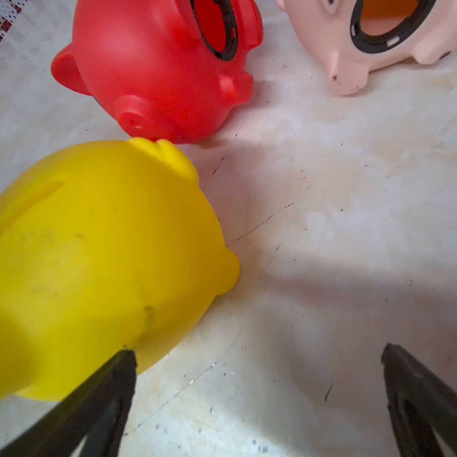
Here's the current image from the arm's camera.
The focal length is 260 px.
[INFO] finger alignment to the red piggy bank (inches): 2.2 to the left / 4.0 up
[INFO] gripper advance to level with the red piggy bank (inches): 3.9
